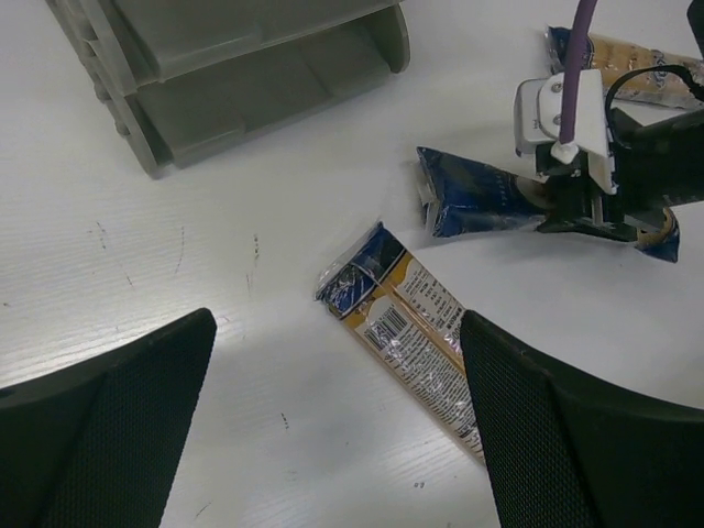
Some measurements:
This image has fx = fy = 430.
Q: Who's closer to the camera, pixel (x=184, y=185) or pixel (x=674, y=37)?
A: Pixel (x=184, y=185)
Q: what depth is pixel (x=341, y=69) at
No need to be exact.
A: 15 in
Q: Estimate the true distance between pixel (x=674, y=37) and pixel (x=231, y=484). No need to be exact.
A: 28 in
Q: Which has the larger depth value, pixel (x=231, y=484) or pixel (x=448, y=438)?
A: Pixel (x=448, y=438)
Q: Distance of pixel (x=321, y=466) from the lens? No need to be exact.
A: 13 in
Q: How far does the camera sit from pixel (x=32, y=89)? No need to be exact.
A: 12 in
